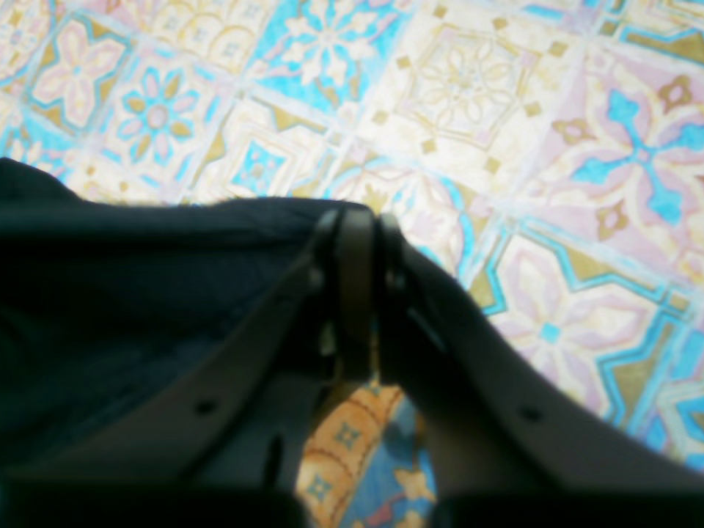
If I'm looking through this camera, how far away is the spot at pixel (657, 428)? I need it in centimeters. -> ~15.1 cm
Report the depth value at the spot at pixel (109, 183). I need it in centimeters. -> ~25.6 cm
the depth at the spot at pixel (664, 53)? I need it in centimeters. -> ~17.6 cm
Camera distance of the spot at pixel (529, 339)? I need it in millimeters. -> ~170 mm
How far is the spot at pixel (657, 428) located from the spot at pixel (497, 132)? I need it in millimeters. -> ~142 mm
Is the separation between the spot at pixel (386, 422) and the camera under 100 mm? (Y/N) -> N
